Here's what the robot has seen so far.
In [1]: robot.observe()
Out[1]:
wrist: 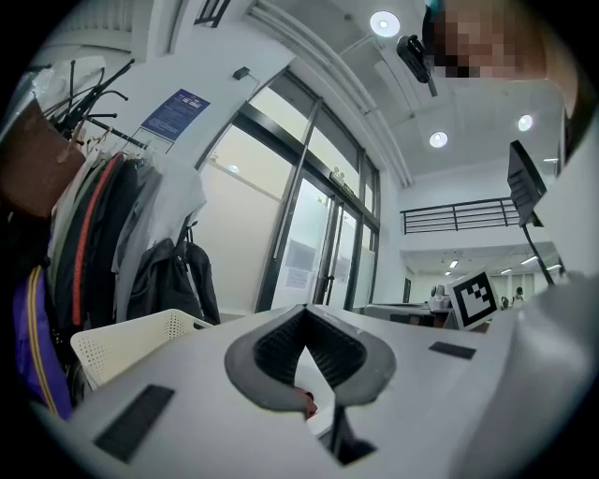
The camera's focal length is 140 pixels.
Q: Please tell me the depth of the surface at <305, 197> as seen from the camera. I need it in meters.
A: 1.77
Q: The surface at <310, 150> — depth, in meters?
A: 1.88
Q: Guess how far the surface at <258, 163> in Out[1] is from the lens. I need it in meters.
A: 1.39
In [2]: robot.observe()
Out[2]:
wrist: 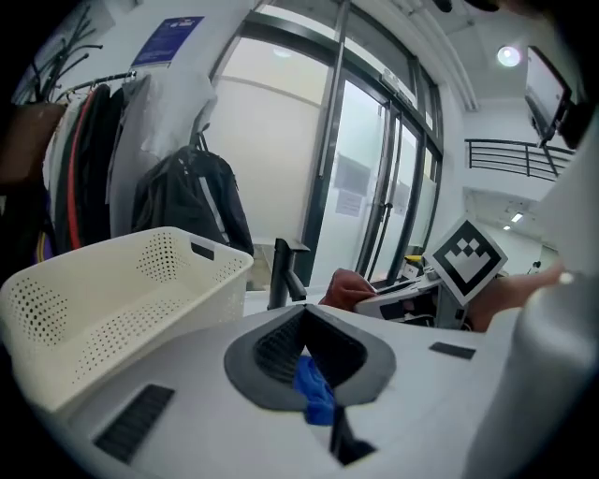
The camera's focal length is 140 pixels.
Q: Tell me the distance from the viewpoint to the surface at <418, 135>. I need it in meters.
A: 1.45
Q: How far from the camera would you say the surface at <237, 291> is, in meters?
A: 0.17
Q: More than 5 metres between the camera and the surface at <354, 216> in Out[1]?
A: no
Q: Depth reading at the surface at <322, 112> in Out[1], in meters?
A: 2.27
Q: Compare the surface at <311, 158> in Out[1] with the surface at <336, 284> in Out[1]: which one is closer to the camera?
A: surface at <311, 158> in Out[1]
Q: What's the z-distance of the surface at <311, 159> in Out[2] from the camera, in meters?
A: 1.05
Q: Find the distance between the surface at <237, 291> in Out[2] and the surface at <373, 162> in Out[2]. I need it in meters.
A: 1.62
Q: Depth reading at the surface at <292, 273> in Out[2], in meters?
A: 0.25
